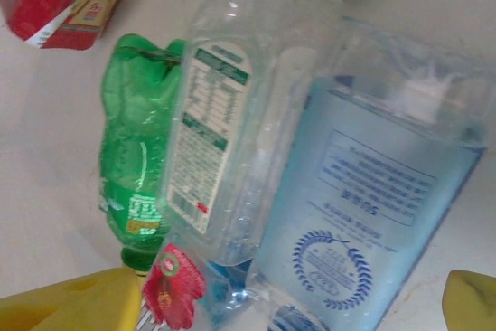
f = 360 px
Need to know: does aligning with the white printed label at [219, 83] require a leftward move of the jaws?
Yes
Could you tell me the side and height adjustment to line the gripper up with the green bottle at [141, 79], in cm?
7.1 cm left and 3.2 cm up
How far does the camera sit from the white printed label at [219, 83], in cm?
12.5 cm
Which way, up or down in the wrist camera picture, should the jaws move so they point straight at the white printed label at [219, 83]?
Up
7 cm forward along the gripper axis — would that still leave it short of the green bottle at [141, 79]?
Yes
